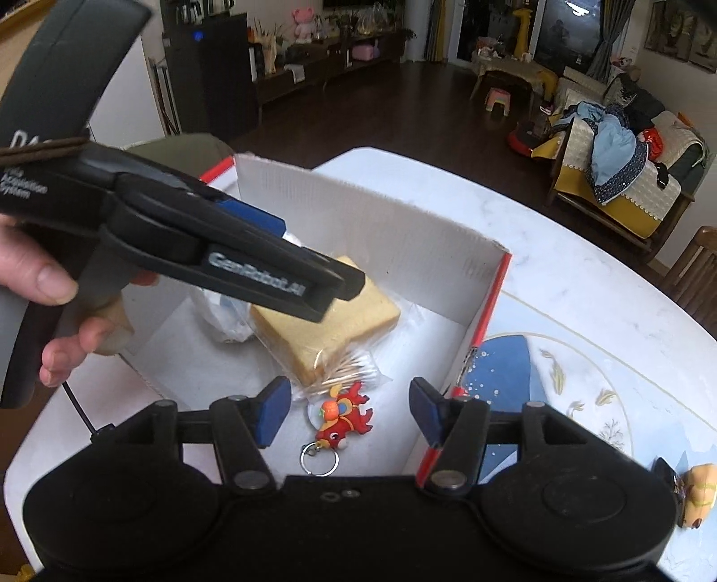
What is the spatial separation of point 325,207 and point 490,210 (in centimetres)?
25.5

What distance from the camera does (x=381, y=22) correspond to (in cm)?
260.6

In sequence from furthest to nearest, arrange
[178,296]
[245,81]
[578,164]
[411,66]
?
[411,66], [245,81], [578,164], [178,296]

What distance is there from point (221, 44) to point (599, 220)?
2.351 meters

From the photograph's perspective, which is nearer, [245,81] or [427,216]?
[427,216]

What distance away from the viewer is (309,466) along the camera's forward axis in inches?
9.20

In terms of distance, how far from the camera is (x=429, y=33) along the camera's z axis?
3106 mm

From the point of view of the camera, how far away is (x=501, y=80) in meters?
2.339

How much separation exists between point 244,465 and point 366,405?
0.696 feet

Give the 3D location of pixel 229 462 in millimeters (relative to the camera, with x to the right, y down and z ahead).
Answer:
(-26, 33, 62)

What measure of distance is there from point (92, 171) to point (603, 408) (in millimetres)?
408

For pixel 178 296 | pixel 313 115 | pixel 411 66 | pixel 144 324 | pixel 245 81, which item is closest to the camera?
pixel 144 324

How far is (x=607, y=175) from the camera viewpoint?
1.126 metres

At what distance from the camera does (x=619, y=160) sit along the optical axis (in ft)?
3.449

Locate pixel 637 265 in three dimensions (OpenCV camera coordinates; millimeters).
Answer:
(1573, -234, 1331)

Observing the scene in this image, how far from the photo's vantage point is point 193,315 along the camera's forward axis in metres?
0.309

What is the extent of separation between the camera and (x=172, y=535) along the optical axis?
0.123ft

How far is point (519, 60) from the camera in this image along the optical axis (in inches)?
97.83

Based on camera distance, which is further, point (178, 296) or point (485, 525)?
point (178, 296)

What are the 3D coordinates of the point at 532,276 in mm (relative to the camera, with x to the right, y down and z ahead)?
(214, -37, 354)

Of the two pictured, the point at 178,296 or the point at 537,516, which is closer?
the point at 537,516

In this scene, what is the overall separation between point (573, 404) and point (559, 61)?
4.579m

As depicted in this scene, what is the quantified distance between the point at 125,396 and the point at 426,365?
0.284 meters
